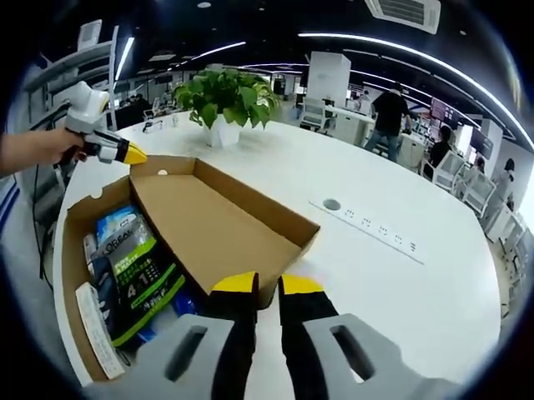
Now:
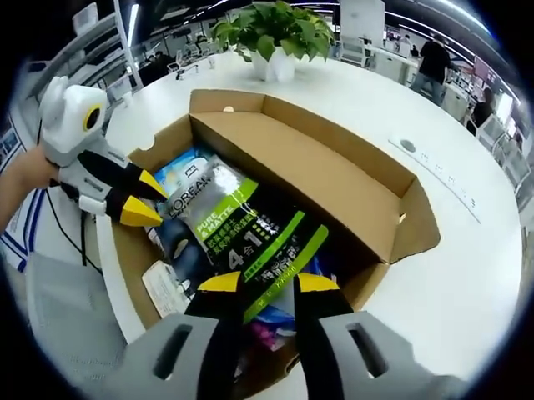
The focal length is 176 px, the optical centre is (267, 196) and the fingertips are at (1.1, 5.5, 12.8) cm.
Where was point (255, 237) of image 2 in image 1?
[145, 278]
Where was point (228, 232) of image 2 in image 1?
[131, 271]
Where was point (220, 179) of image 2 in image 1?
[138, 234]
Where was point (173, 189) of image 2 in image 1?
[109, 235]
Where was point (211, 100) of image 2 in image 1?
[148, 164]
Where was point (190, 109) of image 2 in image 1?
[130, 172]
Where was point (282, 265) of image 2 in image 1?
[156, 300]
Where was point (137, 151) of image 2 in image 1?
[88, 198]
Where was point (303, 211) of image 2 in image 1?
[175, 263]
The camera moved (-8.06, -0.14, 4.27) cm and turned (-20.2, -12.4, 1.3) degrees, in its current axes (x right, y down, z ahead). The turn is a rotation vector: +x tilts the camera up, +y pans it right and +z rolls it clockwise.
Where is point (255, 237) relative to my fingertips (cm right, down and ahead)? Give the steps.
In image 1: (145, 278)
Lens distortion: too large to triangulate
Depth by eye ≈ 13.6 cm
Right of the camera = (x − centre x) × depth ÷ focal length = (255 − 267) × 13.6 ÷ 176 = -0.9 cm
Down from the camera = (y − centre y) × depth ÷ focal length = (237 − 196) × 13.6 ÷ 176 = 3.2 cm
From the fingertips = (right, down, depth) − fingertips = (-0.9, 3.2, 13.6) − (1.1, 5.5, 12.8) = (-2.0, -2.3, 0.8) cm
Would the fingertips close on that exact spot? no
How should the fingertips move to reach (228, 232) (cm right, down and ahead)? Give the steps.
In image 1: (131, 271)
Lens distortion: too large to triangulate
Depth by eye ≈ 14.5 cm
Right of the camera = (x − centre x) × depth ÷ focal length = (228 − 267) × 14.5 ÷ 176 = -3.2 cm
Down from the camera = (y − centre y) × depth ÷ focal length = (232 − 196) × 14.5 ÷ 176 = 3.0 cm
From the fingertips = (right, down, depth) − fingertips = (-3.2, 3.0, 14.5) − (1.1, 5.5, 12.8) = (-4.3, -2.5, 1.7) cm
Would the fingertips close on that exact spot? no
